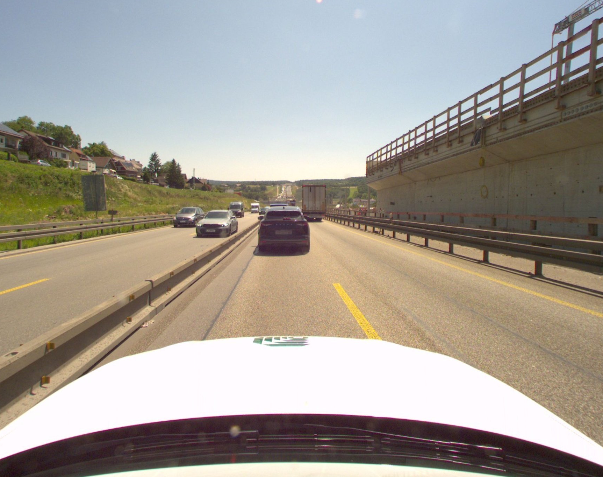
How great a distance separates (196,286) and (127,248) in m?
7.92

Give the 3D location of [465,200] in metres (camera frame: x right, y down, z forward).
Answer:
(8.58, -2.02, 18.53)

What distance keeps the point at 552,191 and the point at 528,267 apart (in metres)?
5.37

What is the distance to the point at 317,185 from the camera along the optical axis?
120 feet

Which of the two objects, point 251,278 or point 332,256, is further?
point 332,256

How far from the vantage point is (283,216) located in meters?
11.2

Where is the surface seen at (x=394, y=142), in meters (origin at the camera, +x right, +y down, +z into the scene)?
(7.03, -7.30, 26.06)

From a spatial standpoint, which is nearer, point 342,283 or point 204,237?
point 342,283

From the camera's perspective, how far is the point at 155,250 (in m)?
12.3

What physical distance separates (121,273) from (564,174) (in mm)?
14268

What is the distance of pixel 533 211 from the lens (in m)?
13.7

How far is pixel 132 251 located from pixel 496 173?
51.7 feet

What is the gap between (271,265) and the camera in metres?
9.28

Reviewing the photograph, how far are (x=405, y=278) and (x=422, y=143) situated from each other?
51.1ft

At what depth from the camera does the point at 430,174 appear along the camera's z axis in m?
21.8

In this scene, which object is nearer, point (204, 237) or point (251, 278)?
point (251, 278)

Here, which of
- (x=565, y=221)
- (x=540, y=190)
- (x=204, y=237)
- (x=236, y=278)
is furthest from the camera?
(x=204, y=237)

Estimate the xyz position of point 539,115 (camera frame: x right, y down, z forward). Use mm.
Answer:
(7859, -4069, 11610)

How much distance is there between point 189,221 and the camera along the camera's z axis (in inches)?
1038

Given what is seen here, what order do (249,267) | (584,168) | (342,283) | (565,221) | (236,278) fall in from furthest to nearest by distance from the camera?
(584,168) > (565,221) > (249,267) > (236,278) > (342,283)

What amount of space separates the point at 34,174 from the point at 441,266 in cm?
5320

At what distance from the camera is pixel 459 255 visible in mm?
11292

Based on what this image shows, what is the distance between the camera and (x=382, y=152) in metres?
29.2
